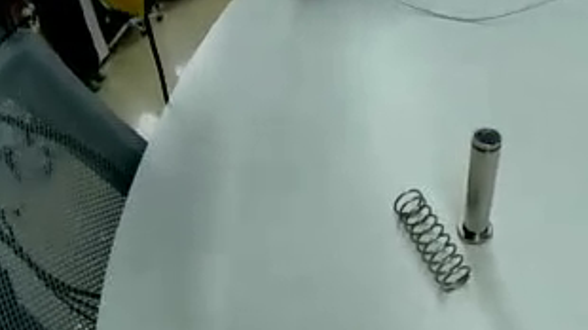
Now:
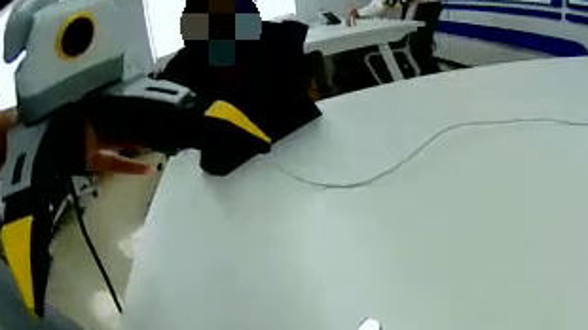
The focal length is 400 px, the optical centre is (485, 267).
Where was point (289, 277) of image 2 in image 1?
[373, 88]
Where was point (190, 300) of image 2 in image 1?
[250, 96]
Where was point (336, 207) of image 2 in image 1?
[439, 35]
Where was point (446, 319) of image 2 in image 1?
[550, 171]
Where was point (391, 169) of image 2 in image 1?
[505, 15]
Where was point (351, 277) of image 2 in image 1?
[447, 102]
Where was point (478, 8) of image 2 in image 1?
out of view
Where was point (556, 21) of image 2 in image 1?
out of view
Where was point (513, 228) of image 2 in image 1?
out of view
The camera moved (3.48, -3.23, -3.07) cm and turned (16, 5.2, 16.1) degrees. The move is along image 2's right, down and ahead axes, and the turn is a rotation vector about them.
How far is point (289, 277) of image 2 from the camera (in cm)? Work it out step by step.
Match in image 1: (373, 88)
Lens distortion: too large to triangulate
Estimated depth ≈ 29.8 cm
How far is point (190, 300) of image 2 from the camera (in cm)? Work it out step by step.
Match in image 1: (250, 96)
Lens distortion: too large to triangulate
Estimated depth ≈ 27.7 cm
